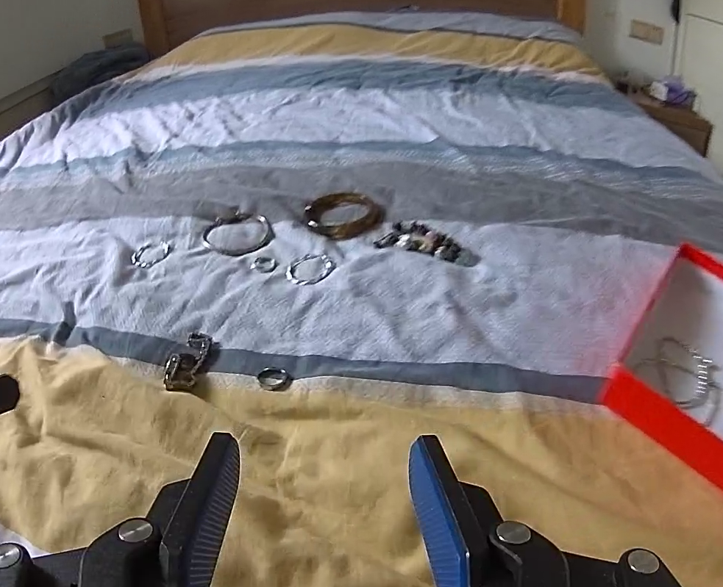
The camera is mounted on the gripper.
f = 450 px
(1) How far is the spot at pixel (551, 259) from me, looking through this camera? Answer in a sentence.
Solution: That's 15 in.
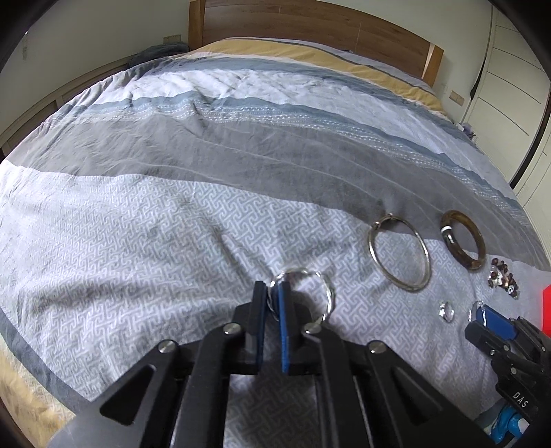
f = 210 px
(2) How far is the spot at pixel (149, 211) from me, looking through this camera? Answer in a sentence.
Solution: That's 5 in.
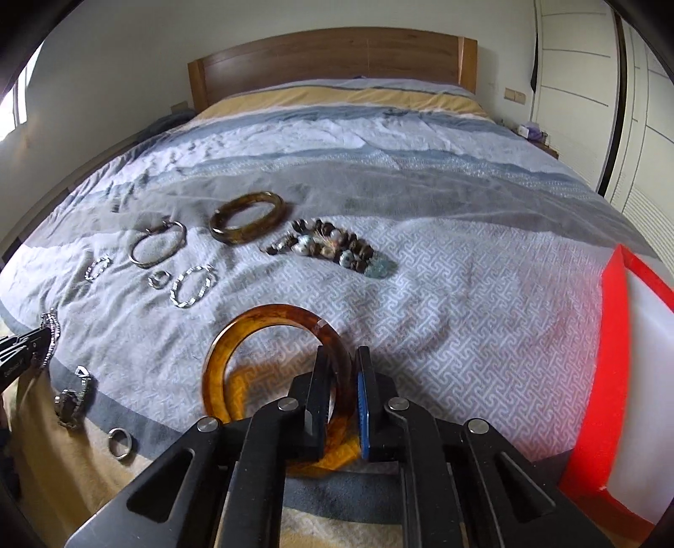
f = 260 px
(3) How far is the spot at pixel (453, 101) from me, looking through this camera? Answer in a sentence.
Solution: That's 35 in.
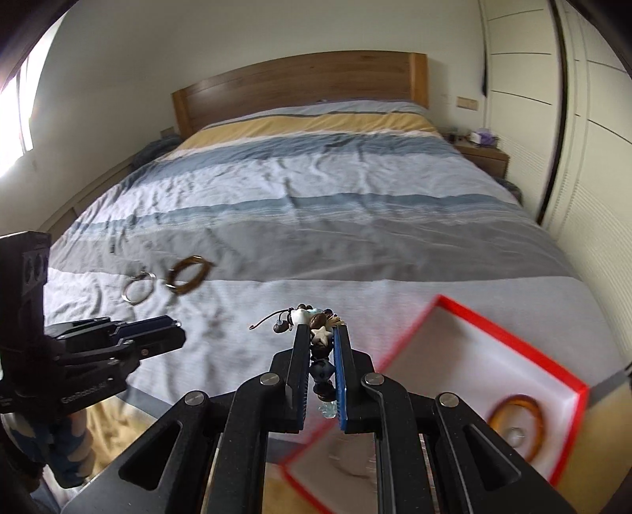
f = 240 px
(4) How far is the spot at pixel (130, 165) from me, looking through this camera? Answer in a sentence.
Solution: That's 55 in.
